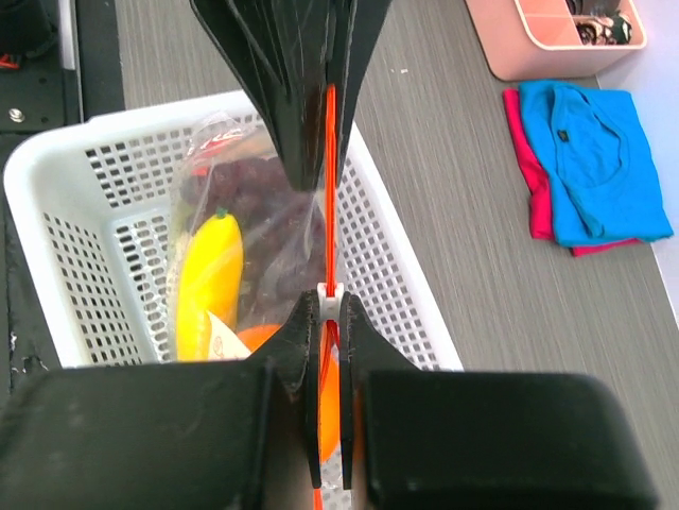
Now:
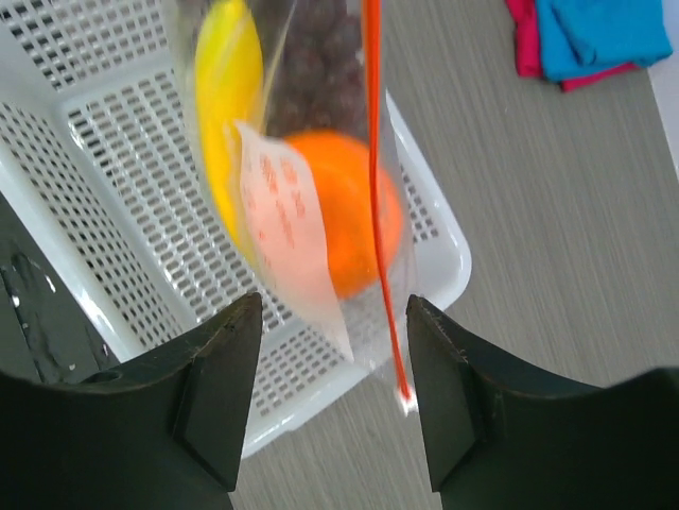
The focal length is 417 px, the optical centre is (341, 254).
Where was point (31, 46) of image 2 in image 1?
[103, 175]
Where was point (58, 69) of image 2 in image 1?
[120, 193]
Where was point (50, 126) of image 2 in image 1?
[98, 240]
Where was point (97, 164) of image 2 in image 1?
[130, 277]
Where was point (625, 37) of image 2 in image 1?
[630, 217]
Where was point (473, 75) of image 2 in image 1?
[490, 233]
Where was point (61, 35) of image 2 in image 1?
[131, 169]
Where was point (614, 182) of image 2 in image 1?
[623, 347]
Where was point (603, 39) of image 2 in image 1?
[610, 217]
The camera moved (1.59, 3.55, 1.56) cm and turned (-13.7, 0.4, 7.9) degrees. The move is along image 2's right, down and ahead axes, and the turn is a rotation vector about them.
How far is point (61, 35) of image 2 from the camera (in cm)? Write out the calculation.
Same point in image 1: (131, 169)
Lens distortion: small
With the camera's turn undone = (131, 169) rotated by (13.7, -0.4, -7.9) degrees = (94, 91)
Disparity in y = 91 - 35 = 56 px
Pixels from centre = 91 - 254 = -163 px
Depth = (focal length × move down - pixels from centre × move ahead) / disparity = (417 × 3.55 - (-163) × 1.56) / 56 = (1480.35 - (-254.28)) / 56 = 1734.63 / 56 = 31.0 cm
